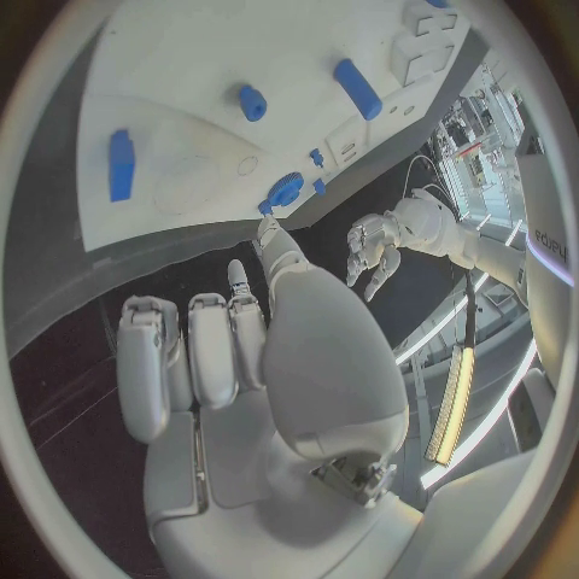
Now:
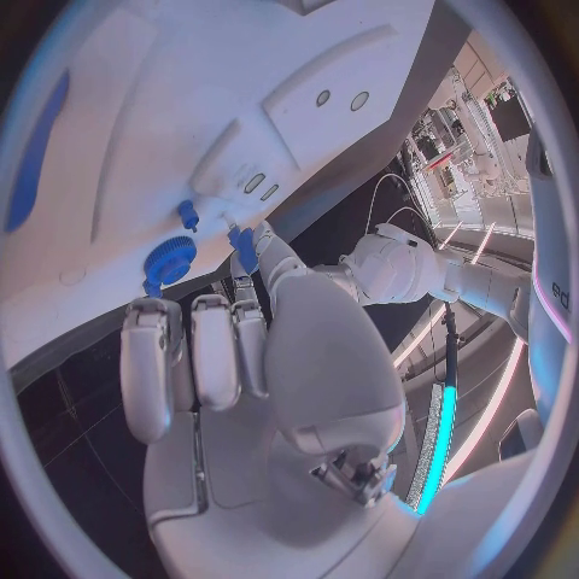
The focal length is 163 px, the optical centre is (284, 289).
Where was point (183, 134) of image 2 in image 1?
[339, 114]
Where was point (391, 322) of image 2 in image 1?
[416, 299]
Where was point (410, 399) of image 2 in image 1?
[427, 385]
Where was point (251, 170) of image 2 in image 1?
[351, 141]
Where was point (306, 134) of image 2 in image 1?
[379, 126]
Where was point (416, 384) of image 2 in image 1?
[435, 371]
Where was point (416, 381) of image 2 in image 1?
[435, 369]
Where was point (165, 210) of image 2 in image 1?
[308, 150]
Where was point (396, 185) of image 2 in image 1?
[426, 166]
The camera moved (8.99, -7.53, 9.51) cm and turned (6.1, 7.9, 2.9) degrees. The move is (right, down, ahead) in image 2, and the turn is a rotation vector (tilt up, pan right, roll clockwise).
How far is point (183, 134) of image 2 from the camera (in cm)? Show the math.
Match in image 1: (339, 114)
Lens distortion: too large to triangulate
Depth ≈ 6.4 cm
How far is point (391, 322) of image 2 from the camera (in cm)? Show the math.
Match in image 1: (416, 299)
Lens distortion: too large to triangulate
Depth ≈ 114.5 cm
